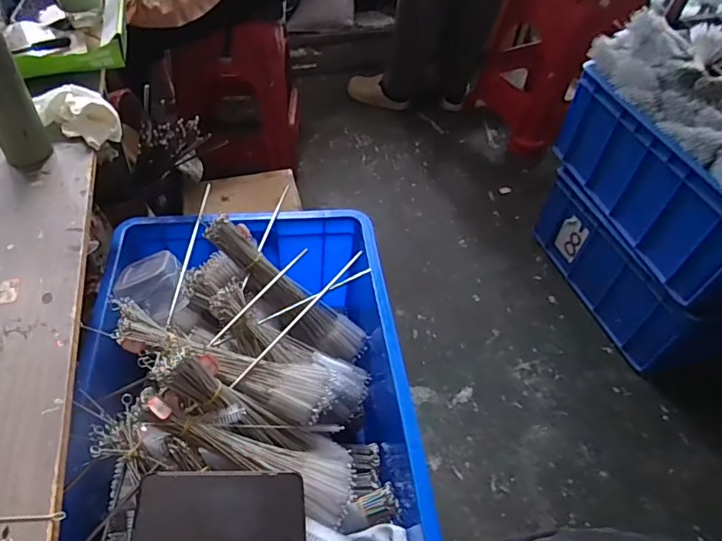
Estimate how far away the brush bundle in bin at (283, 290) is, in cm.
78.2
